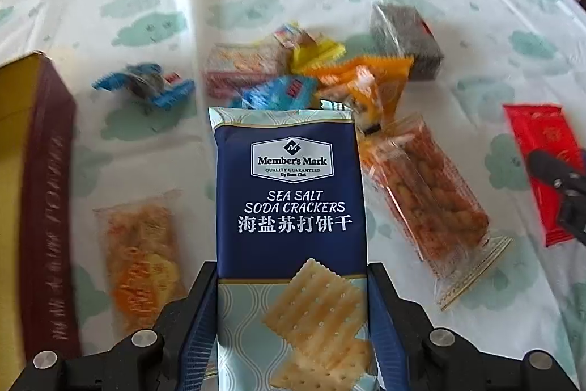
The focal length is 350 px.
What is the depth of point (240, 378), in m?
0.097
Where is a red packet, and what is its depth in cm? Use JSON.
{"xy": [540, 126], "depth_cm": 20.5}
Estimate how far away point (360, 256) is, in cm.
11.0
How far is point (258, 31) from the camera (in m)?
0.254
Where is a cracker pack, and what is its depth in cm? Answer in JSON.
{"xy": [294, 348], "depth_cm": 10.0}
